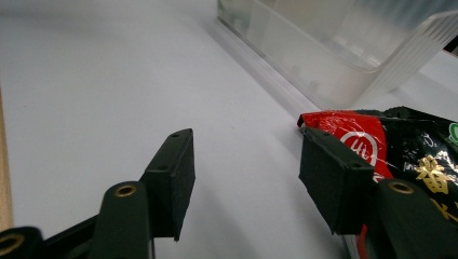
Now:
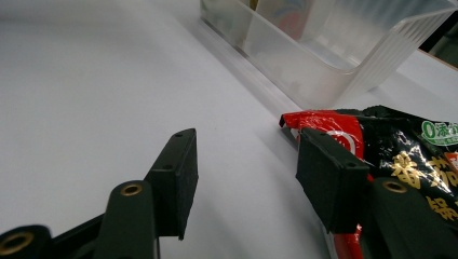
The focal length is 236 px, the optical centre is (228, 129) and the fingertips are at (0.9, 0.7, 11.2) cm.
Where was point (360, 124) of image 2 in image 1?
[382, 125]
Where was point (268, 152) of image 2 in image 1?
[286, 153]
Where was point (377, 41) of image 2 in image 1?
[401, 40]
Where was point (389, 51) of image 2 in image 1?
[412, 51]
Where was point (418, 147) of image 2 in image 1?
[445, 150]
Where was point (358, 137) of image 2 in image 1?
[380, 138]
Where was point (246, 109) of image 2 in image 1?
[263, 109]
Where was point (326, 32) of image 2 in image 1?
[344, 32]
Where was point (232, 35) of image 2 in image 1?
[249, 34]
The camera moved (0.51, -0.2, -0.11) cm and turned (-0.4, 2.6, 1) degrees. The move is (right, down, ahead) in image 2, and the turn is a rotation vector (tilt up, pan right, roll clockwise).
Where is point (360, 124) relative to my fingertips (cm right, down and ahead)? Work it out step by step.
Same point in image 1: (382, 125)
Lens distortion: small
Without the rotation = (382, 125) rotated by (0.4, -2.6, -1) degrees = (367, 121)
Disparity in x = 367 - 360 = 7 px, too small to triangulate
Estimated depth ≈ 16.5 cm
Right of the camera = (x - centre x) · depth / focal length = (360 - 228) · 16.5 / 236 = 9.2 cm
Down from the camera = (y - centre y) · depth / focal length = (124 - 129) · 16.5 / 236 = -0.3 cm
From the fingertips = (right, down, depth) - fingertips = (9.2, -0.3, 16.5) - (0.9, 0.7, 11.2) = (8.3, -1.0, 5.3) cm
Would the fingertips close on that exact spot? no
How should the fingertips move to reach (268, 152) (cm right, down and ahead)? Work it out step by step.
Same point in image 1: (286, 153)
Lens distortion: small
Without the rotation = (286, 153) rotated by (0.4, -2.6, -1) degrees = (275, 150)
Disparity in x = 275 - 268 = 7 px, too small to triangulate
Estimated depth ≈ 18.0 cm
Right of the camera = (x - centre x) · depth / focal length = (268 - 228) · 18.0 / 236 = 3.1 cm
Down from the camera = (y - centre y) · depth / focal length = (152 - 129) · 18.0 / 236 = 1.8 cm
From the fingertips = (right, down, depth) - fingertips = (3.1, 1.8, 18.0) - (0.9, 0.7, 11.2) = (2.2, 1.1, 6.8) cm
Would the fingertips close on that exact spot? no
